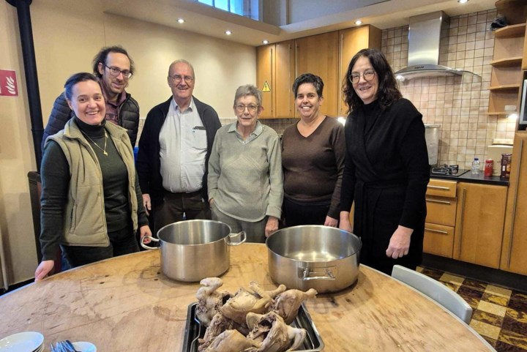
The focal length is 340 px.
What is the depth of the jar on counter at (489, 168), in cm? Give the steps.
Edge pixels: (488, 158), (488, 176)
True size ≈ 16.2 cm
Size in the image = 176 − 158 = 18 px
Depth = focal length × true size ÷ size in the image = 340 × 16.2 ÷ 18 = 306.0 cm
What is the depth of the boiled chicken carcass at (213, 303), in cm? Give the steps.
Edge pixels: (221, 279), (195, 315)
True size ≈ 10.9 cm
Size in the image = √((221 − 195)² + (315 − 279)²) = 44 px
Depth = focal length × true size ÷ size in the image = 340 × 10.9 ÷ 44 = 84.2 cm
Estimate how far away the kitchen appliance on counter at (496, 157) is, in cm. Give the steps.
Edge pixels: (499, 144), (499, 175)
True size ≈ 29.2 cm
Size in the image = 175 − 144 = 31 px
Depth = focal length × true size ÷ size in the image = 340 × 29.2 ÷ 31 = 320.3 cm
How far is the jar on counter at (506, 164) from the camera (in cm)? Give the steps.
Edge pixels: (507, 153), (504, 178)
True size ≈ 21.8 cm
Size in the image = √((507 − 504)² + (178 − 153)²) = 25 px
Depth = focal length × true size ÷ size in the image = 340 × 21.8 ÷ 25 = 296.5 cm
